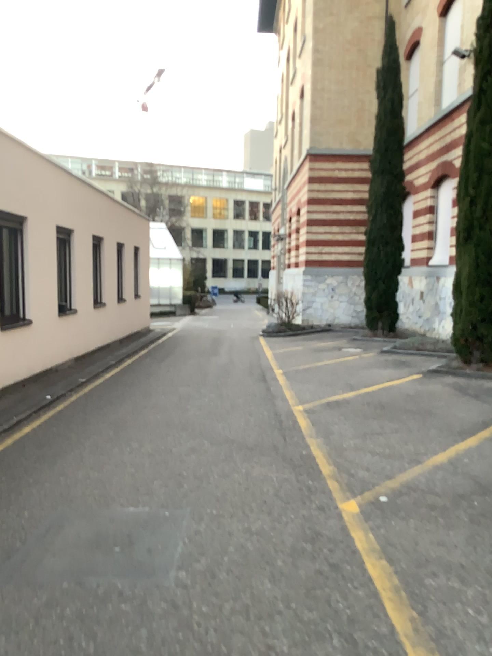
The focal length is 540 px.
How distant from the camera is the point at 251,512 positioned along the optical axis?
388 centimetres

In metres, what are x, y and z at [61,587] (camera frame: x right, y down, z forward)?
(-1.00, 1.44, 2.92)

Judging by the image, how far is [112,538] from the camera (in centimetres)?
349

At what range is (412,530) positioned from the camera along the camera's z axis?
11.7 feet

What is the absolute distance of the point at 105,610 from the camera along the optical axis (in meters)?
2.71

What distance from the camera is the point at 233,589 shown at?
9.55 ft

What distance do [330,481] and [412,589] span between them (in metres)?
1.50

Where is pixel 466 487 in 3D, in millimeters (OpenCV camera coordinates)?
(1752, 1314, 4250)

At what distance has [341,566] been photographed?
10.2ft

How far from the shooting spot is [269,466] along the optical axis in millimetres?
4762

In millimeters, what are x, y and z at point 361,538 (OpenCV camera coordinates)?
(748, 1397, 3451)

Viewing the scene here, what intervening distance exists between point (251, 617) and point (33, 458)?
9.62ft

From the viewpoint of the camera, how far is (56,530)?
11.8 ft

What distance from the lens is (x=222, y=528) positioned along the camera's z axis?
3.64 m
